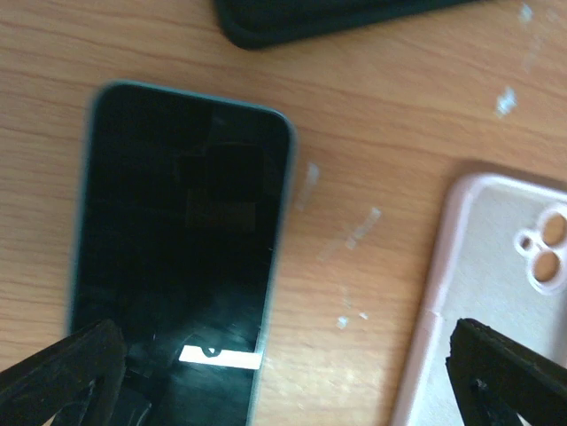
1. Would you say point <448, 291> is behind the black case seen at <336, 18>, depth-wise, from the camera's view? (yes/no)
Yes.
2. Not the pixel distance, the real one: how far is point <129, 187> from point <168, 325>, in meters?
Roughly 0.052 m in a straight line.
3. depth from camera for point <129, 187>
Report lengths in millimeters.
Maybe 120 mm.
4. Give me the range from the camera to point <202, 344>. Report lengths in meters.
Close to 0.131 m.
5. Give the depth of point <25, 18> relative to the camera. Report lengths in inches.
Maybe 4.6 in.
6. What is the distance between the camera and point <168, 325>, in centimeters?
Point <168, 325> sits about 12.7 cm away.
